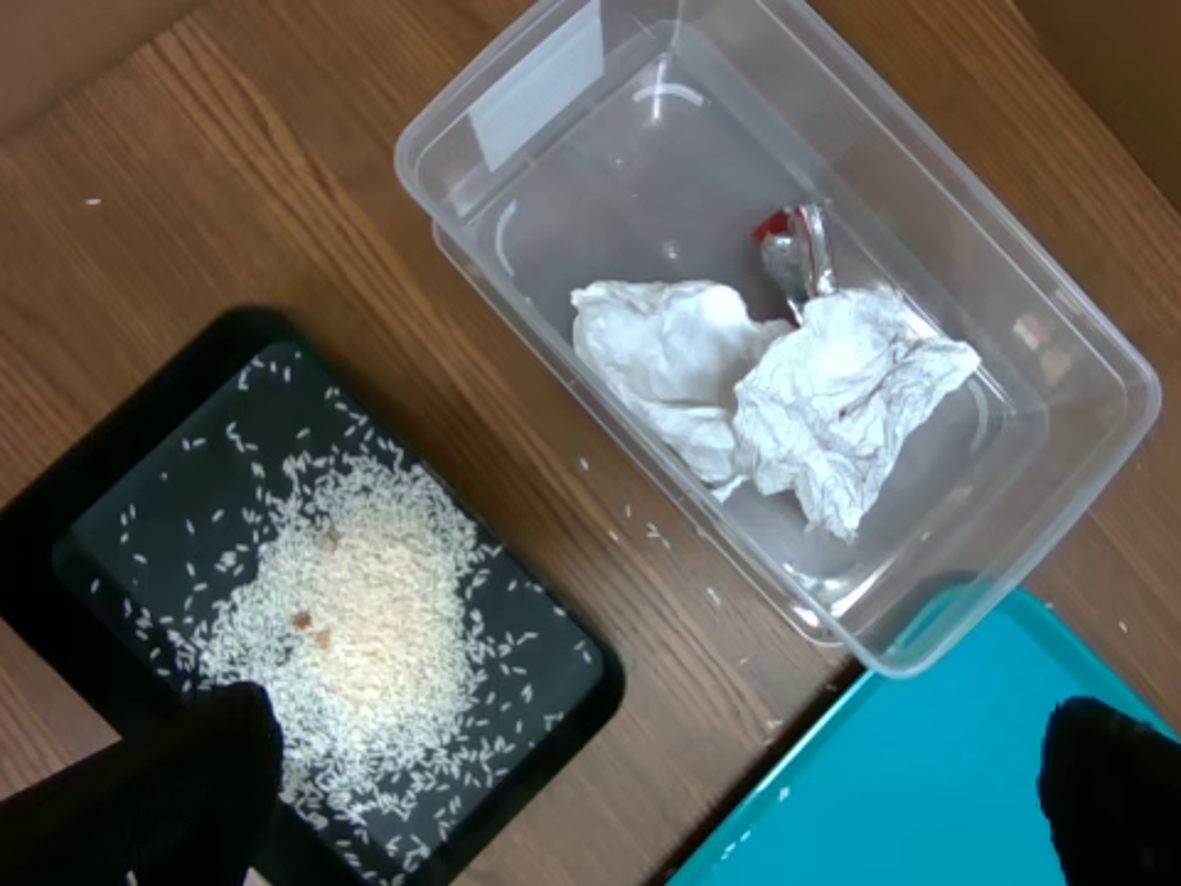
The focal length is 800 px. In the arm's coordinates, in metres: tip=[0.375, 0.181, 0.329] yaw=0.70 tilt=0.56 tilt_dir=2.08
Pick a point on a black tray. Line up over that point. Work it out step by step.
Black tray: pixel (84, 552)
Spot straight below the gripper: (586, 563)
Gap right in the picture ≈ -0.252 m
Gap up in the picture ≈ 0.003 m
Picture right, in the arm's axes = (cos(yaw), sin(yaw)) = (cos(0.70), sin(0.70)) = (0.765, 0.644)
Picture up, in the arm's axes = (-sin(yaw), cos(yaw)) = (-0.644, 0.765)
Move = gap right · picture right + gap up · picture up = -0.252 · (0.765, 0.644) + 0.003 · (-0.644, 0.765) = (-0.195, -0.160) m
New position = tip + move = (0.375, 0.181) + (-0.195, -0.160) = (0.180, 0.021) m
Length of the move = √((-0.195)² + (-0.160)²) = 0.252 m
Lined up before moving (within 0.02 m)? 0.252 ≥ 0.02, so no
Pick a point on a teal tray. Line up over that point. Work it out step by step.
Teal tray: pixel (894, 801)
Spot straight below the gripper: (586, 563)
Gap right in the picture ≈ 0.168 m
Gap up in the picture ≈ -0.127 m
Picture right, in the arm's axes = (cos(yaw), sin(yaw)) = (cos(0.70), sin(0.70)) = (0.765, 0.644)
Picture up, in the arm's axes = (-sin(yaw), cos(yaw)) = (-0.644, 0.765)
Move = gap right · picture right + gap up · picture up = 0.168 · (0.765, 0.644) + (-0.127) · (-0.644, 0.765) = (0.210, 0.011) m
New position = tip + move = (0.375, 0.181) + (0.210, 0.011) = (0.585, 0.192) m
Length of the move = √(0.210² + 0.011²) = 0.210 m
Lined up before moving (within 0.02 m)? 0.210 ≥ 0.02, so no
